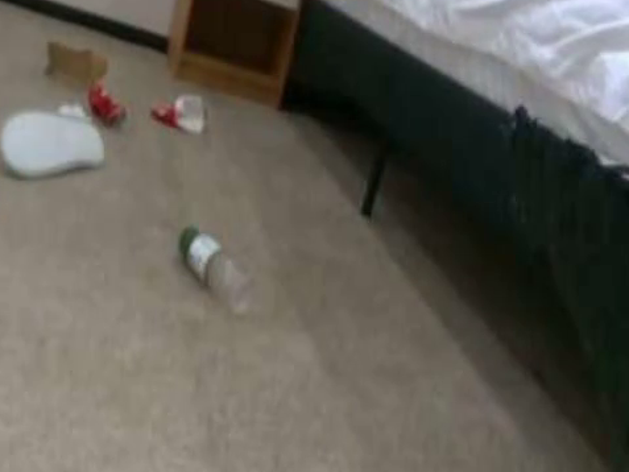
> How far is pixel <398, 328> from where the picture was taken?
approx. 128.3 centimeters
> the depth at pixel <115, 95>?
approx. 184.0 centimeters
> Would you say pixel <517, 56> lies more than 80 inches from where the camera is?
no
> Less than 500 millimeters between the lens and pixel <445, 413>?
no
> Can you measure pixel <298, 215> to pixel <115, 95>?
approx. 66.7 centimeters
